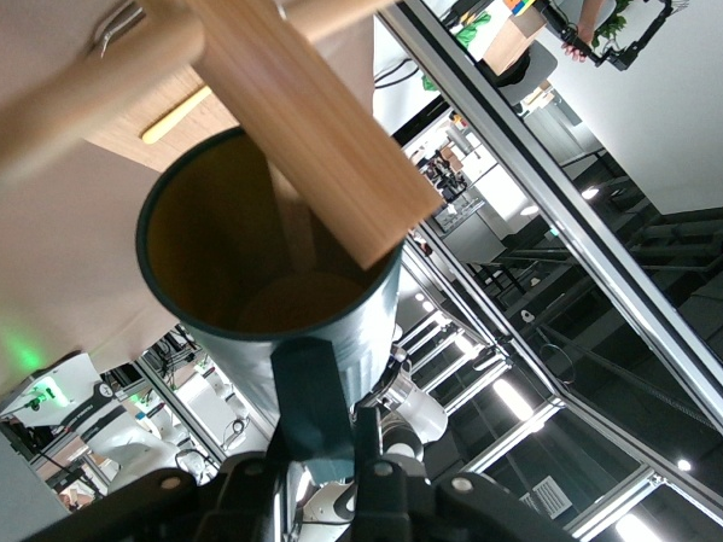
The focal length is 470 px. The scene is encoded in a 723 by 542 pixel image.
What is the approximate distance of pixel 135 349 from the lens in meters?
1.626

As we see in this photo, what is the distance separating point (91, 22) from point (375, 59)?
643 millimetres

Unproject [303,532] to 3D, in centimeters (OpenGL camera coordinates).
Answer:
(-13.6, -61.2, -108.3)

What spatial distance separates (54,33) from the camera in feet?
1.181

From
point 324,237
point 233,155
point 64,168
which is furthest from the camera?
point 64,168

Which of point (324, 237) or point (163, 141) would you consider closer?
point (324, 237)

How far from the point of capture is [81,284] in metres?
0.804

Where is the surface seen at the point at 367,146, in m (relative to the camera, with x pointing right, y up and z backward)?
(0.001, 0.027, -0.101)

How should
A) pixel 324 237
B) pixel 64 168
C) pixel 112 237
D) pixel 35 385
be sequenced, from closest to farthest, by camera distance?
pixel 324 237
pixel 64 168
pixel 112 237
pixel 35 385

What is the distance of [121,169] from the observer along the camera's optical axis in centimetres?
58.8

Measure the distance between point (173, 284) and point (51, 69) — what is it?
35.4 cm

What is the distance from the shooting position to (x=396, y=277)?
134 millimetres

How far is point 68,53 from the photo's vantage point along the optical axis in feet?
1.262

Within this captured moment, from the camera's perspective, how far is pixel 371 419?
0.493 feet

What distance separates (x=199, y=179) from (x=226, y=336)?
6.5 cm

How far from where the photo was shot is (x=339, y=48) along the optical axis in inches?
29.35

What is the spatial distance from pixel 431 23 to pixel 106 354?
4.269 ft

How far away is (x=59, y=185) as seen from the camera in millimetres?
524

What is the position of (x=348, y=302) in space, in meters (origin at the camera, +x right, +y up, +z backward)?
(-0.006, -0.014, -0.213)

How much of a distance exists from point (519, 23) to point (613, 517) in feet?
4.858

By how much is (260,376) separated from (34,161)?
8.6 centimetres

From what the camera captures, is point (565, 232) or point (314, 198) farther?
point (565, 232)

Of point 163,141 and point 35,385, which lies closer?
point 163,141
